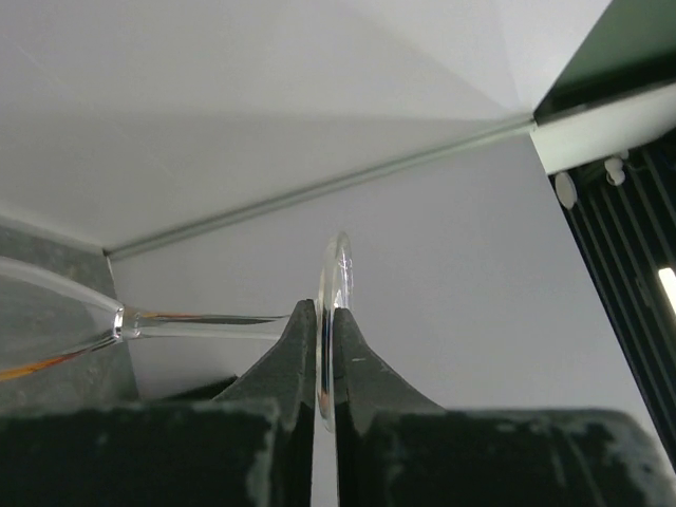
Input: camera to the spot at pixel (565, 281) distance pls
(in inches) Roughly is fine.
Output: Approximately 36 in.
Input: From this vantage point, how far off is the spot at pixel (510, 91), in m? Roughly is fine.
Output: Approximately 0.82 m.
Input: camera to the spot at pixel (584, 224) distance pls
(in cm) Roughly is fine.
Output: Approximately 263 cm.
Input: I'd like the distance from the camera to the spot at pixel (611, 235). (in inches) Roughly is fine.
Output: Approximately 98 in.
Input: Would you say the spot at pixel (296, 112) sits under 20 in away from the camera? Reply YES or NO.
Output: NO.
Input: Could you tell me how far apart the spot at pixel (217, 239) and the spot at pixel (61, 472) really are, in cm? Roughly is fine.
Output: Approximately 97 cm.
